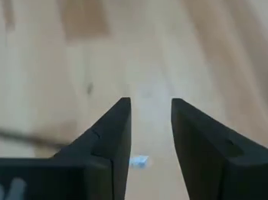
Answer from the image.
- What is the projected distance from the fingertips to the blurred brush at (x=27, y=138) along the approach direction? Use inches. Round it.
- Close to 3 in.
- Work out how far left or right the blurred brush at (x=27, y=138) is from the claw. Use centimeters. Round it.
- My estimate is 9 cm left.
